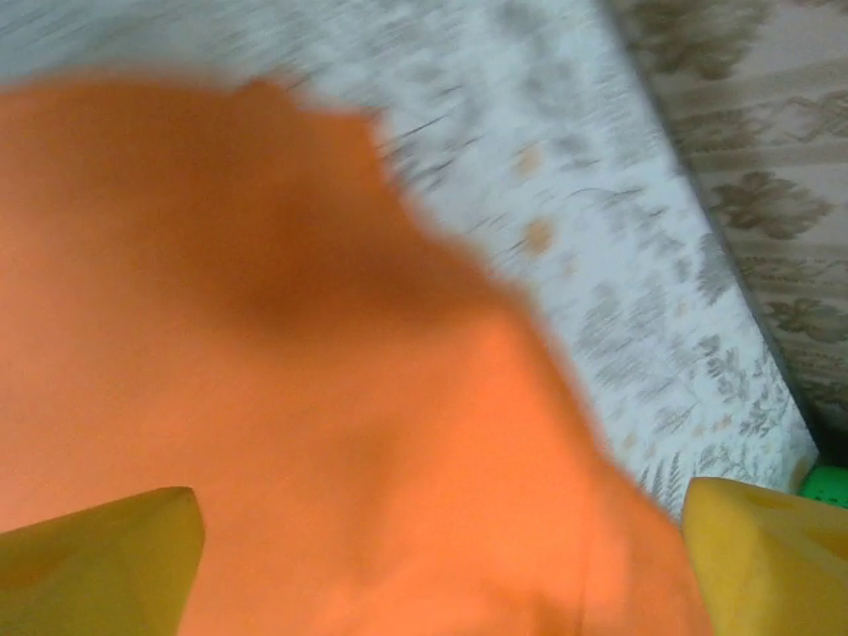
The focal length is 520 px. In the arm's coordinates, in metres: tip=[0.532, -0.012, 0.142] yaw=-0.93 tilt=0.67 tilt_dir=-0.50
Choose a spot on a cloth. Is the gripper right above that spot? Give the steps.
Cloth: pixel (233, 323)
Going straight down, the gripper lands at: (250, 369)
Offset right in the image ≈ -0.004 m
Offset up in the image ≈ 0.018 m
Image right, in the arm's axes = (cos(yaw), sin(yaw)) = (cos(-0.93), sin(-0.93)) = (0.598, -0.802)
Image up, in the arm's axes = (-sin(yaw), cos(yaw)) = (0.802, 0.598)
Move = offset right × image right + offset up × image up = -0.004 × (0.598, -0.802) + 0.018 × (0.802, 0.598) = (0.012, 0.014) m
New position = tip + move = (0.532, -0.012) + (0.012, 0.014) = (0.544, 0.002) m
Distance to move = √(0.012² + 0.014²) = 0.018 m
Lined up (within 0.02 m)? 0.018 < 0.02, so yes
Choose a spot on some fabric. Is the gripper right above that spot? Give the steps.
Fabric: pixel (525, 139)
Going straight down, the gripper lands at: (250, 369)
Offset right in the image ≈ 0.137 m
Offset up in the image ≈ 0.088 m
Image right, in the arm's axes = (cos(yaw), sin(yaw)) = (cos(-0.93), sin(-0.93)) = (0.598, -0.802)
Image up, in the arm's axes = (-sin(yaw), cos(yaw)) = (0.802, 0.598)
Move = offset right × image right + offset up × image up = 0.137 × (0.598, -0.802) + 0.088 × (0.802, 0.598) = (0.153, -0.057) m
New position = tip + move = (0.532, -0.012) + (0.153, -0.057) = (0.685, -0.069) m
Distance to move = √(0.153² + (-0.057)²) = 0.163 m
Lined up (within 0.02 m)? 0.163 ≥ 0.02, so no
